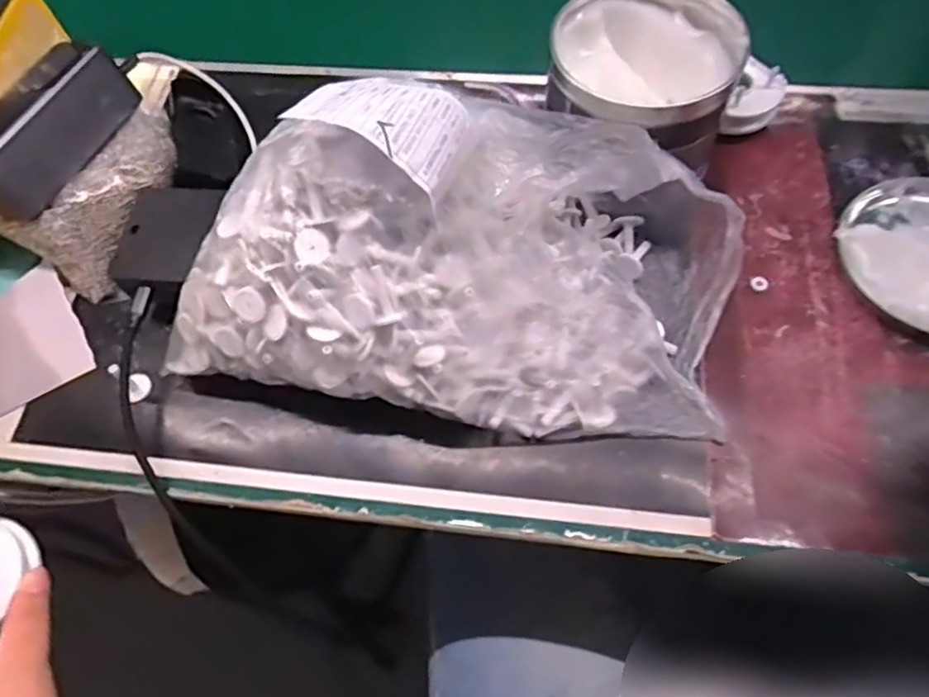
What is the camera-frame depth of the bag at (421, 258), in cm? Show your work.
Edge pixels: (216, 215), (723, 302)
True span parallel to the image plane ≈ 31.1 cm
Span in the image = sqrt((723 - 216)^2 + (302 - 215)^2) = 514 px
Focal length ≈ 630 px
Distance = focal length * true span / span in the image = 630 * 31.1 / 514 = 38.1 cm
